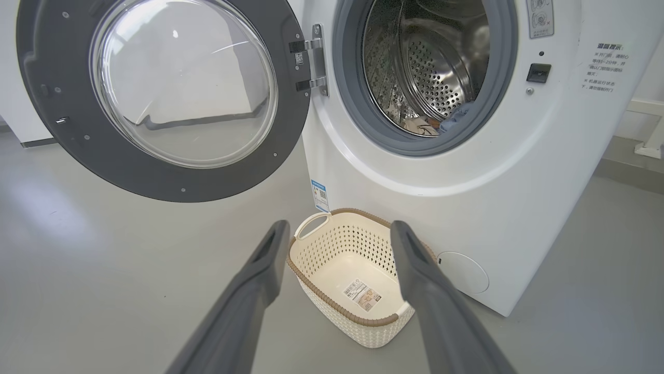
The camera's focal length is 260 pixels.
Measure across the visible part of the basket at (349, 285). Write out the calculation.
Actual span ≈ 28.1 cm
Edge pixels: (329, 213), (367, 347)
Span in pixels = √((367 - 329)² + (347 - 213)²) = 139 px
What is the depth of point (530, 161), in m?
0.323
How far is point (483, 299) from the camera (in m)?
0.485
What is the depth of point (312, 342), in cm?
48.3
